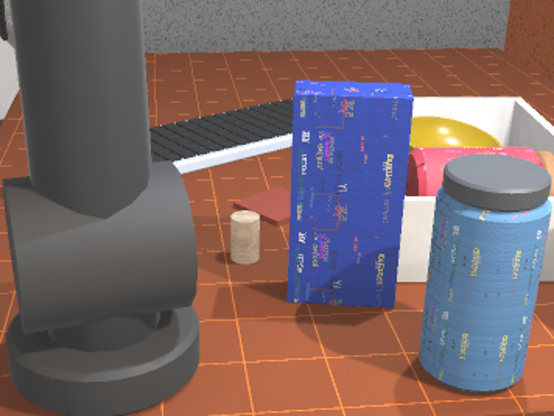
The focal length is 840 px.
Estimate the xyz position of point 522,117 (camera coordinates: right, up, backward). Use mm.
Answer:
(271, 100, -939)

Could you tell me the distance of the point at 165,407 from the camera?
550mm

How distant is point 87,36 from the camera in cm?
47.7

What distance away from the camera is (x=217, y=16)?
1.446 meters

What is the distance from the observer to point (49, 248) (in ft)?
1.634

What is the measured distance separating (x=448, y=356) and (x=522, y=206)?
116 mm

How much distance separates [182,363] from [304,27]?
1015mm

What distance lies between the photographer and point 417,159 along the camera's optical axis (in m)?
0.758

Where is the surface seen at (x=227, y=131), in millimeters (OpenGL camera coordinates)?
(-60, 93, -1021)

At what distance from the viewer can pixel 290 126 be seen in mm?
1043

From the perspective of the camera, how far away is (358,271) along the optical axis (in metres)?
0.664

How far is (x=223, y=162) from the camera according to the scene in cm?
96.4

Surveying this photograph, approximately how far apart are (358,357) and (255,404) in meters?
0.094

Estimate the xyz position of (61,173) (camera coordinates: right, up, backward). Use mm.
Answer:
(-130, 21, -503)

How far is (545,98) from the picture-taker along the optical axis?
48.81 inches
